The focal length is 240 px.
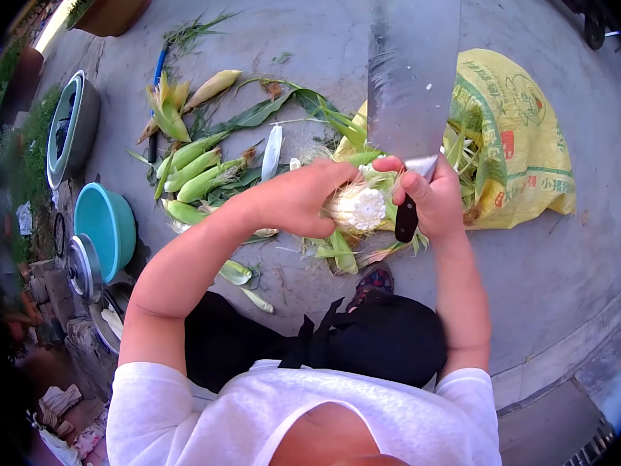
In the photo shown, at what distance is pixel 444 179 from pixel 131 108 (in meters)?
1.075

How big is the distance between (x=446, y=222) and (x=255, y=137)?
0.551 metres

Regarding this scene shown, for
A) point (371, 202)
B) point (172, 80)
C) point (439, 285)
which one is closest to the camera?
point (371, 202)

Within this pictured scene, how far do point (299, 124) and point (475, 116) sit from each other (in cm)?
43.8

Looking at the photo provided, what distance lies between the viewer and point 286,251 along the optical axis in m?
0.650

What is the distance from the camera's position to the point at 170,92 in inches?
20.68

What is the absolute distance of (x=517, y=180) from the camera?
15.03 inches

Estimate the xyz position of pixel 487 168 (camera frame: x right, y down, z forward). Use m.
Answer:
(0.352, -0.129, 0.363)

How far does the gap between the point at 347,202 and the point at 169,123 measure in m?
0.631

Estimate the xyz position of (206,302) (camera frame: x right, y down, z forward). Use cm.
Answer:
(-23.9, 15.8, 49.4)

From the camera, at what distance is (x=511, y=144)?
359mm

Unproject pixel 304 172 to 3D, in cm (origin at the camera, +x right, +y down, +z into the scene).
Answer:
(-0.6, -6.3, 24.4)

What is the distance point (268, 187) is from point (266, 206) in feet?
0.067

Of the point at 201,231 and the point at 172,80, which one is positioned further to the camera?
the point at 172,80

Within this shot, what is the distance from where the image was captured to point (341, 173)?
241mm

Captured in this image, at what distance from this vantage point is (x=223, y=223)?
0.766 feet

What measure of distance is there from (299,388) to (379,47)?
0.376 metres

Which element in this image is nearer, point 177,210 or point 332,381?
point 332,381

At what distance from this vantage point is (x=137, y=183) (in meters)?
0.700

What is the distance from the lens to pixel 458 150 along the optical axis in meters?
0.392

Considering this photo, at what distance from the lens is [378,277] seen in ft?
1.936

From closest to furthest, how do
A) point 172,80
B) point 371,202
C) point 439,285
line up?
point 371,202 < point 439,285 < point 172,80
